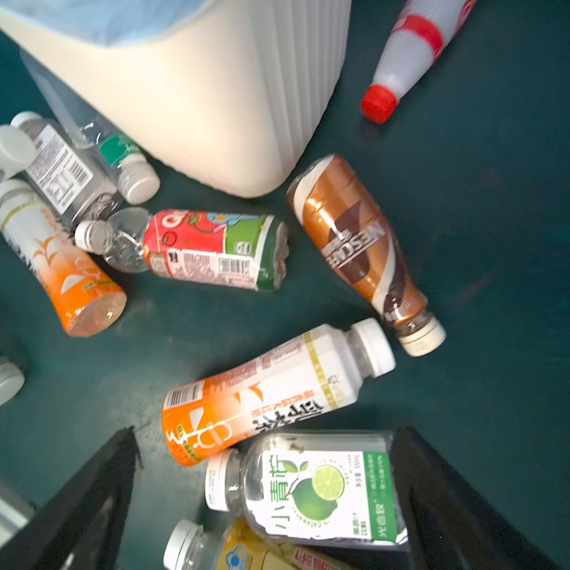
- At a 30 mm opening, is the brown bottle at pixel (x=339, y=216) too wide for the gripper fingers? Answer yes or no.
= yes
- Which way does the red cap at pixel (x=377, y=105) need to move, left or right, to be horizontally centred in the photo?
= left
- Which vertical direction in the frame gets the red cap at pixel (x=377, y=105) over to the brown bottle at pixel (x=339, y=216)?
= down
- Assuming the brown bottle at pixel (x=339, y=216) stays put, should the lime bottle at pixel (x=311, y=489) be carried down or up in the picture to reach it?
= up
